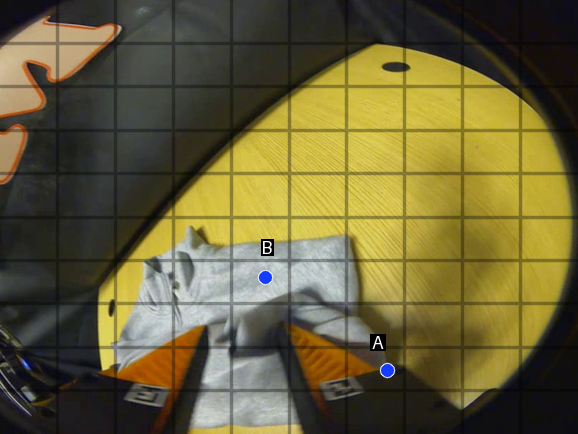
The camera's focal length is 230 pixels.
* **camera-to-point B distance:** 0.226 metres
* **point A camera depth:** 0.067 metres
